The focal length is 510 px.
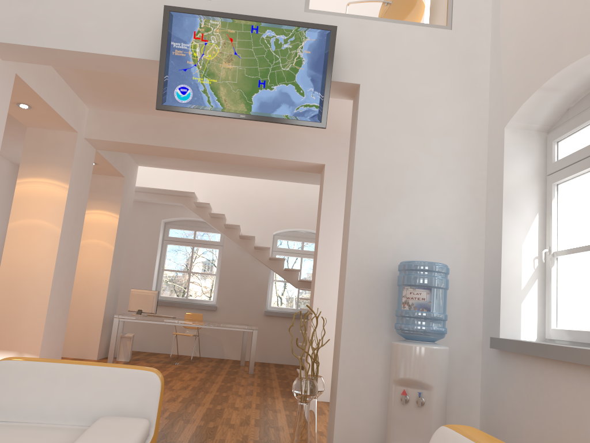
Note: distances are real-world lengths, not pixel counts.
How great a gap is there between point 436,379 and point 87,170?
5.33 m

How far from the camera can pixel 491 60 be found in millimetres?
4429

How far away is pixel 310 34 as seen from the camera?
4120mm

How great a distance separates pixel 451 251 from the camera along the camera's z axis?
4147 mm

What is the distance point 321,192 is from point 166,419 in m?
3.46

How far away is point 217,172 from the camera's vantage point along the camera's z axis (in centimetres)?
927

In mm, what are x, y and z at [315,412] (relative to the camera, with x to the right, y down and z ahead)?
(165, 1538, 4126)

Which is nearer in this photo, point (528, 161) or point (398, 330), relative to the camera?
point (398, 330)

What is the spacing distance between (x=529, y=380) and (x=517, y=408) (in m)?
0.24

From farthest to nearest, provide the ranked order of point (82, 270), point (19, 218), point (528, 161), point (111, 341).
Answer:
point (82, 270) > point (111, 341) > point (19, 218) > point (528, 161)

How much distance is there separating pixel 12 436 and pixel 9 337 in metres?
4.12

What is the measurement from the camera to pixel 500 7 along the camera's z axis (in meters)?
4.35

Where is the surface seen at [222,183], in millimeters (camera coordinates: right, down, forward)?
(-1507, -786, 10646)

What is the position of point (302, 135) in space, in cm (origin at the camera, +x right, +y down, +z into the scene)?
(10, -115, 680)

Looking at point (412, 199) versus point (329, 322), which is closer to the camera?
point (412, 199)

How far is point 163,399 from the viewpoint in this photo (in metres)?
5.44

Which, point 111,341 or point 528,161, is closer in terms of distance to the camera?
point 528,161

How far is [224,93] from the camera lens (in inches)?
163

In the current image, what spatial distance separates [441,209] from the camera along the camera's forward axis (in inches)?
165

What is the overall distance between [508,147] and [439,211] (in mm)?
722

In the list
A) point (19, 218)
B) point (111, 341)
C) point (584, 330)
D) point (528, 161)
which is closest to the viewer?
point (584, 330)

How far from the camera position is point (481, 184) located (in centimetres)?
426

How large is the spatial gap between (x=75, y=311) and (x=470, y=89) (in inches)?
268
